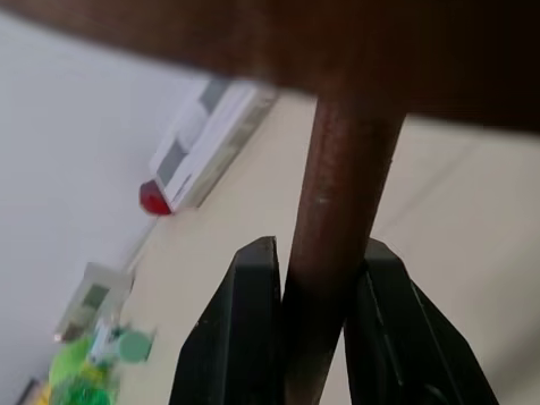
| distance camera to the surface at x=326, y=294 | 7.5 cm |
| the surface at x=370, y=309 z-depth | 7.0 cm |
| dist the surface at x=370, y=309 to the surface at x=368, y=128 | 2.8 cm |
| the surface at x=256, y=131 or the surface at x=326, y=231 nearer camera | the surface at x=326, y=231 |
